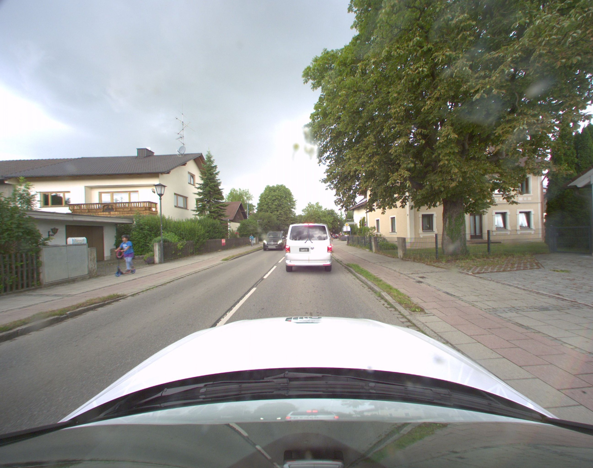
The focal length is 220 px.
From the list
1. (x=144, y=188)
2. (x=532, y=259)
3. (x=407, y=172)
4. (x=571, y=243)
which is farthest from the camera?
(x=144, y=188)

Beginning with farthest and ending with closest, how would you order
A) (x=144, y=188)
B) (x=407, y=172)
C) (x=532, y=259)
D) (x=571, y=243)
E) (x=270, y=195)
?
(x=270, y=195) → (x=144, y=188) → (x=571, y=243) → (x=532, y=259) → (x=407, y=172)

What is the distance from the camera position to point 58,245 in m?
7.35

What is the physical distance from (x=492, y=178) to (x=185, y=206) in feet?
80.2

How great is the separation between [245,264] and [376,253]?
8.95 meters

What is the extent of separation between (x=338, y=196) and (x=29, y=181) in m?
26.4

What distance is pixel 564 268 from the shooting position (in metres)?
6.32

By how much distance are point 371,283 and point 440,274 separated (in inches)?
97.9

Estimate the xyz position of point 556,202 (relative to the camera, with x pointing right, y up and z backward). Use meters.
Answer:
(13.32, 1.55, -11.56)

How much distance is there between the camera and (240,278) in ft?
25.6

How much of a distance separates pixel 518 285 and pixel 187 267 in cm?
1210

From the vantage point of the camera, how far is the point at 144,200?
19.4 meters

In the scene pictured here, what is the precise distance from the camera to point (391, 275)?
7248 mm

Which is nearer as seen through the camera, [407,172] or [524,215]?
[407,172]

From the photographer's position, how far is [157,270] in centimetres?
983

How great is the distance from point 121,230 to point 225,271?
12184 mm

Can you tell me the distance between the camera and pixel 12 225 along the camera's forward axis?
236 inches

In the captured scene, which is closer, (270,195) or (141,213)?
(141,213)

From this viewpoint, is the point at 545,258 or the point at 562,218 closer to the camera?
the point at 545,258

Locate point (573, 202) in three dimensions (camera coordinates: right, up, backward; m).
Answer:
(13.41, 1.48, -10.88)

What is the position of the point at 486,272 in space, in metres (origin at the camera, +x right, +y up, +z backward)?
(5.60, -1.19, -6.70)

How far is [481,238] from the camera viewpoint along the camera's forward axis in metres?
17.9

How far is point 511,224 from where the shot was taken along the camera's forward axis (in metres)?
17.9
